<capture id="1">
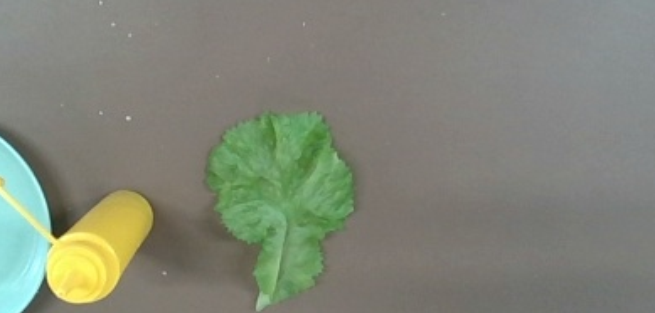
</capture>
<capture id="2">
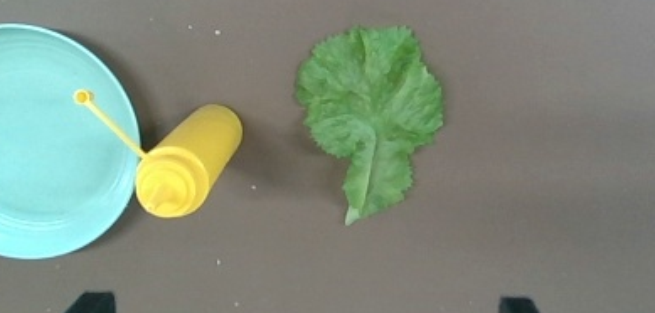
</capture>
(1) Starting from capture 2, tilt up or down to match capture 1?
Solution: Up.
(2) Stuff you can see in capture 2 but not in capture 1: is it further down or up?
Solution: Down.
